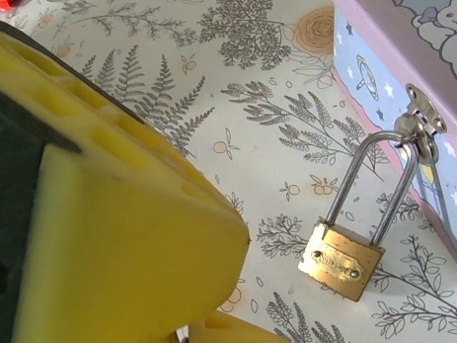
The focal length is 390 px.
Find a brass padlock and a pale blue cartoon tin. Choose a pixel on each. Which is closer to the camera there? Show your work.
Brass padlock: pixel (340, 257), depth ≈ 16.8 cm
Pale blue cartoon tin: pixel (410, 0), depth ≈ 14.7 cm
Compare the depths: 14.7 < 16.8
Answer: pale blue cartoon tin
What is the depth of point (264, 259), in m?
0.20
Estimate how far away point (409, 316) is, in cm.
16.5
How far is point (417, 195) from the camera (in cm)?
18.0
